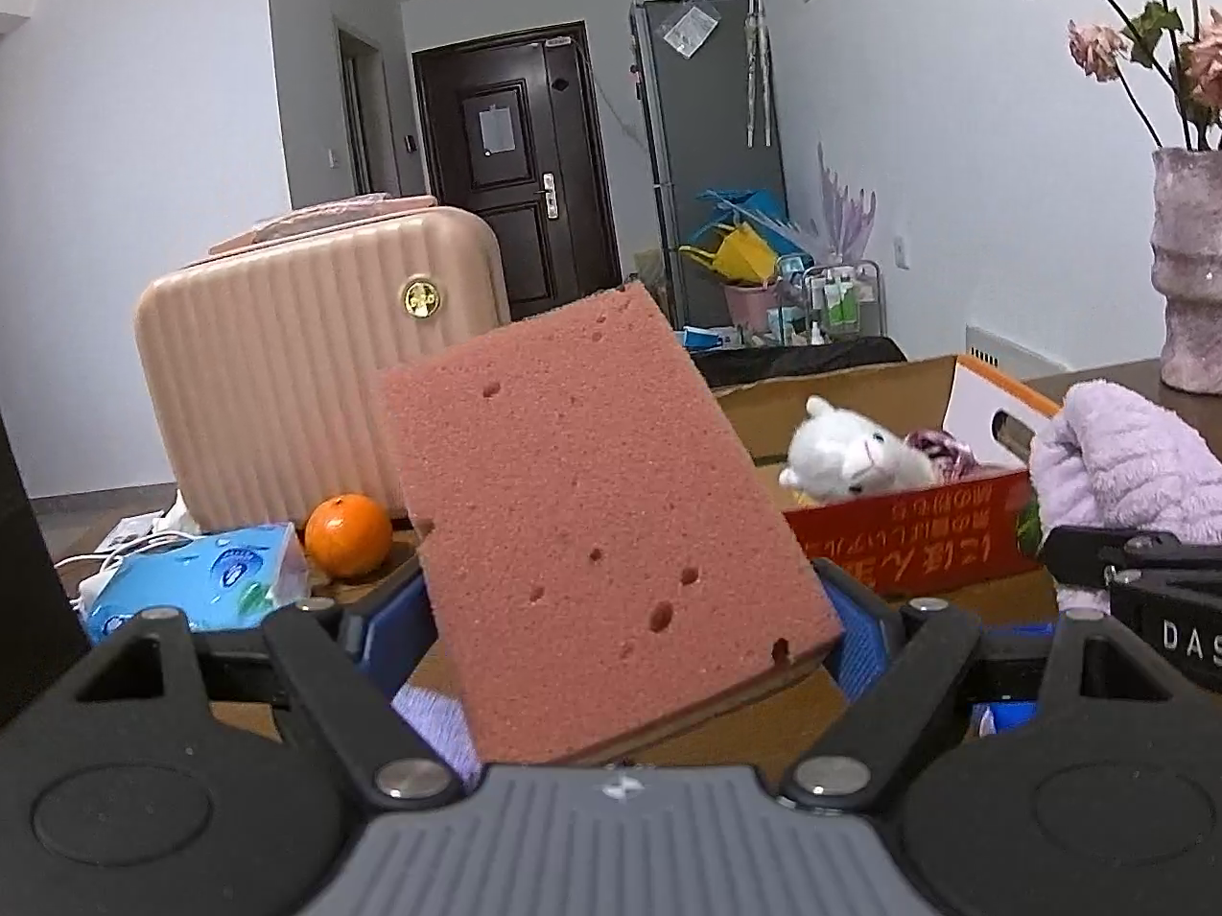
For my depth test, please say which of the pink suitcase and the pink sponge is the farther object. -> the pink suitcase
How wide is the pink sponge from the gripper's point of view? Report lengths in inches. -> about 2.6 in
Is the orange-rimmed cardboard box at pixel x=935, y=541 nearer to the camera than the flower vase, or the other way round? -> the orange-rimmed cardboard box
